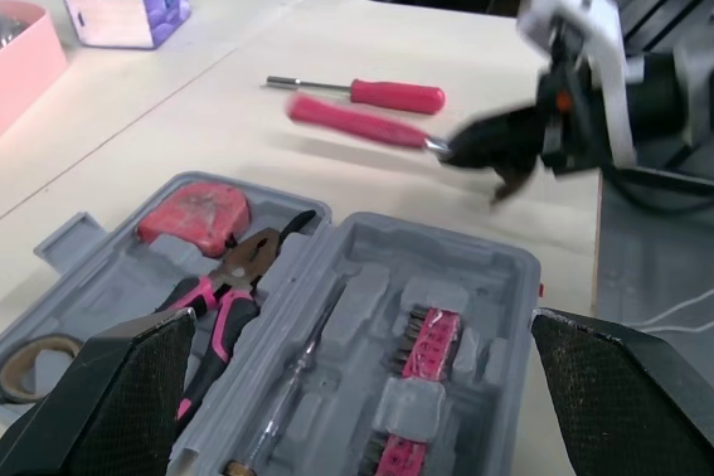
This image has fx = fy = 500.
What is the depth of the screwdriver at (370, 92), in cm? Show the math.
Actual size ≈ 17.3 cm
Edge pixels: (267, 80), (444, 102)
Apparent size = √((444 − 267)² + (102 − 80)²) = 178 px
Depth = focal length × actual size / apparent size = 500 × 17.3 / 178 = 48.6 cm
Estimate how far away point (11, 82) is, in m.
0.440
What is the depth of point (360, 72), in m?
0.510
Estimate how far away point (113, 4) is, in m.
0.523
